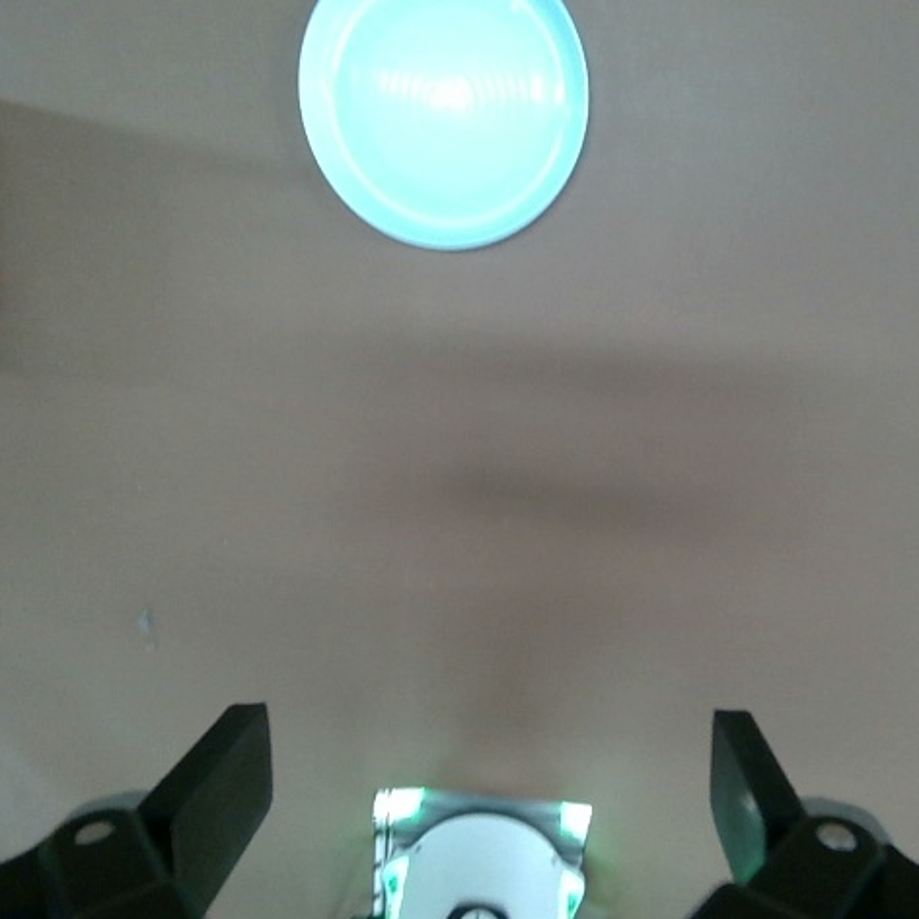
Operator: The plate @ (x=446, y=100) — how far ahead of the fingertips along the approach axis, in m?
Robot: 0.359 m
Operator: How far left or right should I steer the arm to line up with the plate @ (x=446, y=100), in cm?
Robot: Left by 5.2 cm
